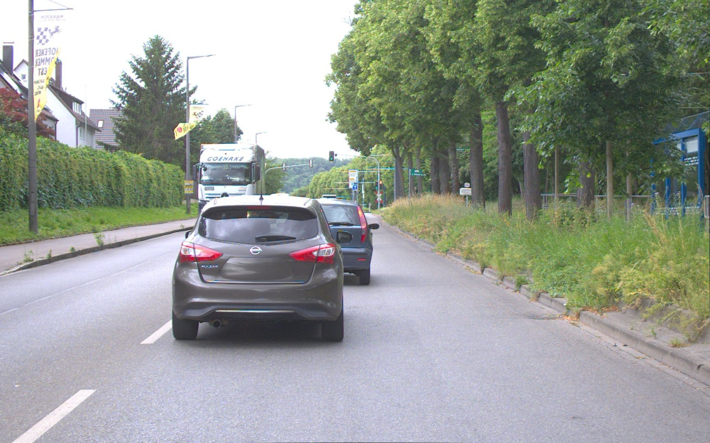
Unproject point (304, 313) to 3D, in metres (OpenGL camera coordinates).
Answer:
(-0.46, -0.93, -12.28)

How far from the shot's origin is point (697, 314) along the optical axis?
12.9 metres

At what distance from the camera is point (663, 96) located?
22.7 m

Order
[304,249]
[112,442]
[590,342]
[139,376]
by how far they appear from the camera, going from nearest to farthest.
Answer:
[112,442] → [139,376] → [304,249] → [590,342]

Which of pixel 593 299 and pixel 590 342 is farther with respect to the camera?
pixel 593 299

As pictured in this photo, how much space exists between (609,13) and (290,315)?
509 inches

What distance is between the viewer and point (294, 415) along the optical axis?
8.94 meters

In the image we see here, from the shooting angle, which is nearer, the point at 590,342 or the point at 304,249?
the point at 304,249

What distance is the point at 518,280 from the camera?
22.4 m

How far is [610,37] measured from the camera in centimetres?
2273

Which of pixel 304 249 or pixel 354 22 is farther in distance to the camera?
pixel 354 22

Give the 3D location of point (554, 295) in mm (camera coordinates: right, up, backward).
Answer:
(2990, -1156, -18725)

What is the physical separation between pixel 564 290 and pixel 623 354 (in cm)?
602

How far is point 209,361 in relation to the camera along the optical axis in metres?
11.8

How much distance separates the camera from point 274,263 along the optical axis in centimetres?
1230

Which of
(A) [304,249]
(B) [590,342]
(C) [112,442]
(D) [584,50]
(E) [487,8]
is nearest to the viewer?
(C) [112,442]

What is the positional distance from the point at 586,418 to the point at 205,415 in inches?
106

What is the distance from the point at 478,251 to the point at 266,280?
673 inches

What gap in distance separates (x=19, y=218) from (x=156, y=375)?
32998 mm

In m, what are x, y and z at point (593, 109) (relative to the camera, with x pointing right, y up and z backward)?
(4.38, 1.95, -23.04)

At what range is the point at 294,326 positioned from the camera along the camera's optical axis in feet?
42.9

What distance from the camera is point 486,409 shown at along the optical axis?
30.7 ft

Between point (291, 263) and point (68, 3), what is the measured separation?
31084mm
